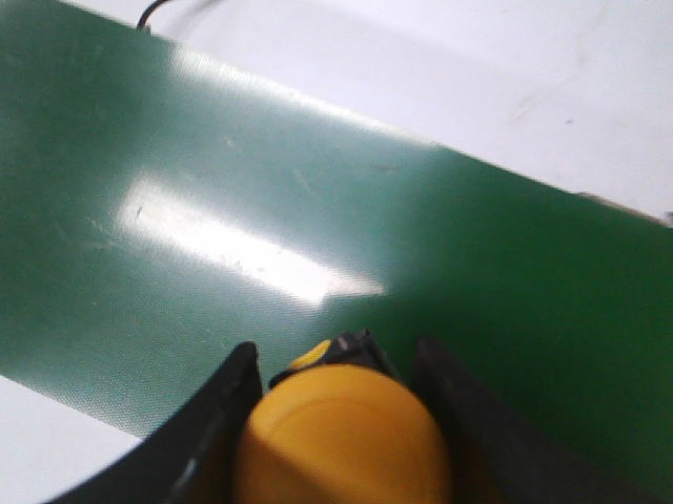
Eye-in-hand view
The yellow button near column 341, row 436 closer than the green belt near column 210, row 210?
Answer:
yes
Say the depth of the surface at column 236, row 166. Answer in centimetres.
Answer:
approx. 20.0 centimetres
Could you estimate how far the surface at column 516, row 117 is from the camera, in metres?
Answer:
approx. 0.266 metres
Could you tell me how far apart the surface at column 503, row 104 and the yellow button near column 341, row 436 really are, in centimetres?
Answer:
approx. 22.5 centimetres
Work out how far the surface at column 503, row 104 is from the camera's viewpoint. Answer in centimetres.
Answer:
approx. 26.7 centimetres
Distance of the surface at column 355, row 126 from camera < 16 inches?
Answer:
yes
